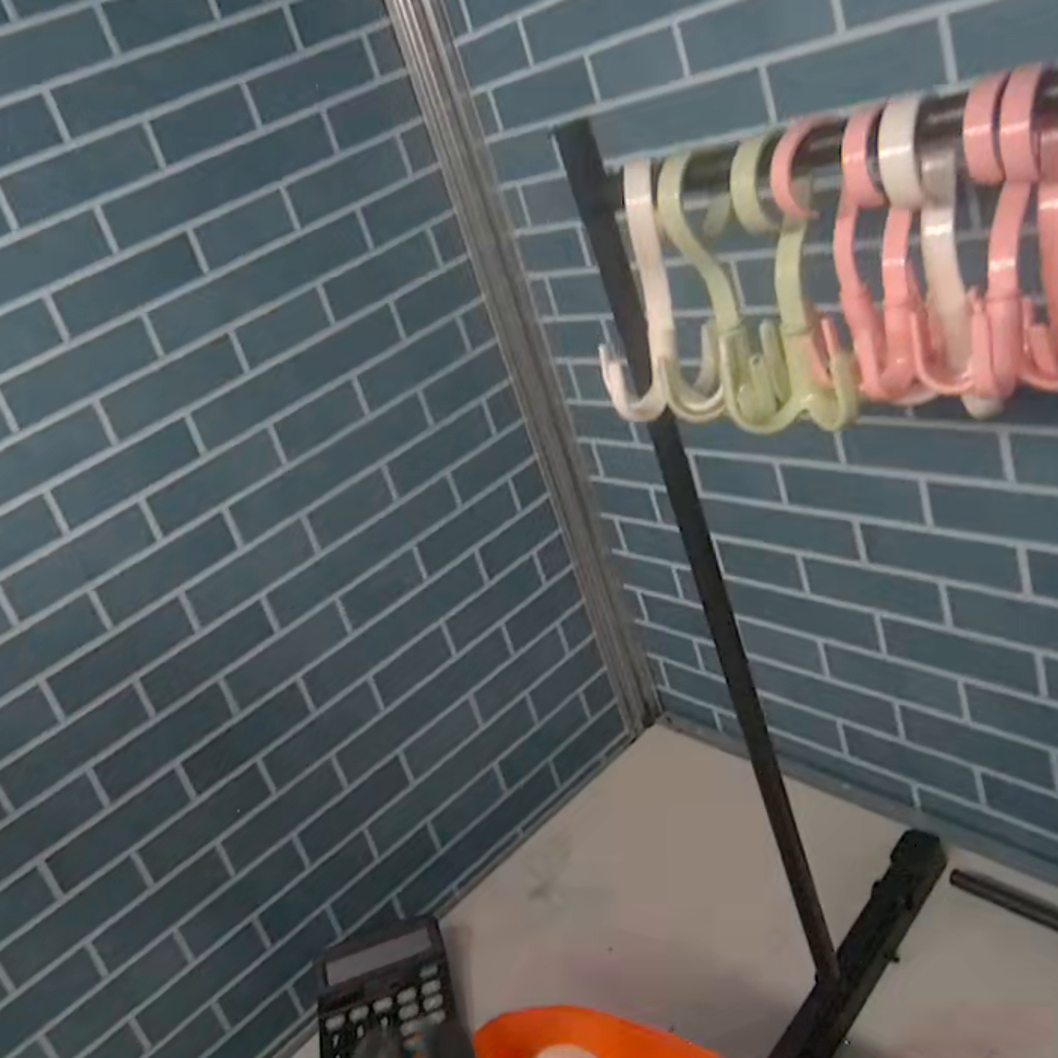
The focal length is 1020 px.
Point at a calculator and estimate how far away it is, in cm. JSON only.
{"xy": [383, 975], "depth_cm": 87.3}
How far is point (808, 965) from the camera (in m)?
0.771
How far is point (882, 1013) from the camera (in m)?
0.717
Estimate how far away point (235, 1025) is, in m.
0.915
